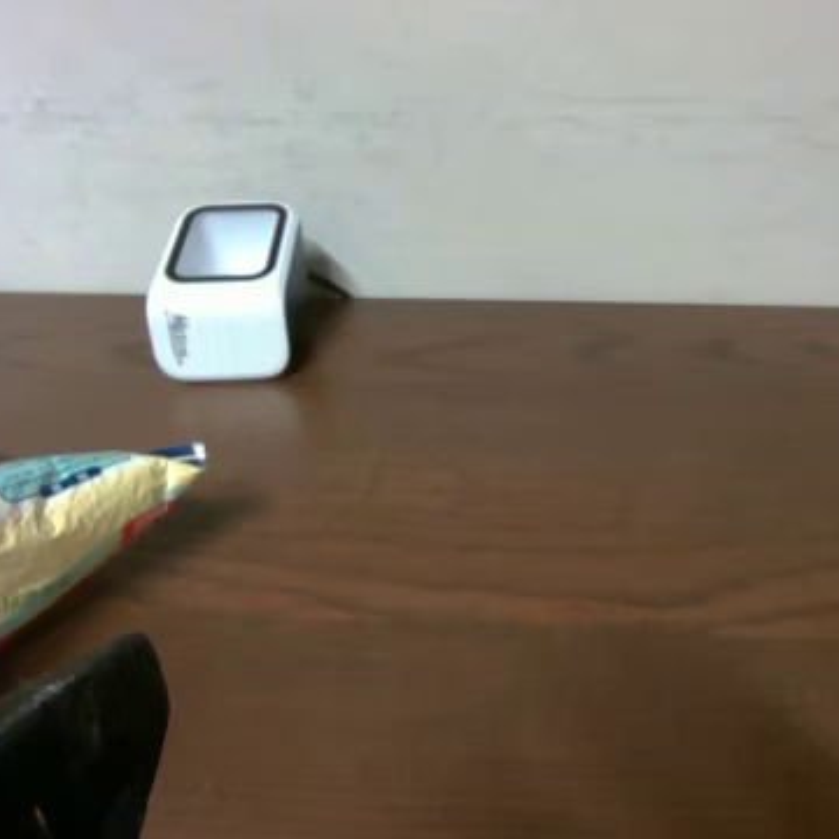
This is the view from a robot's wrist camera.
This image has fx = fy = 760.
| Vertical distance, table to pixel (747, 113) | 140 millimetres |
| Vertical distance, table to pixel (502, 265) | 26 millimetres |
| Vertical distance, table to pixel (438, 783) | 0 millimetres |
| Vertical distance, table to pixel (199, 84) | 161 millimetres |
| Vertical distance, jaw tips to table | 162 millimetres |
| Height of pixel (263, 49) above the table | 184 millimetres |
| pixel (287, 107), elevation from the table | 145 millimetres |
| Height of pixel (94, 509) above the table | 54 millimetres |
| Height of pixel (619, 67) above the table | 171 millimetres |
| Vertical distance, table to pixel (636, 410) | 0 millimetres |
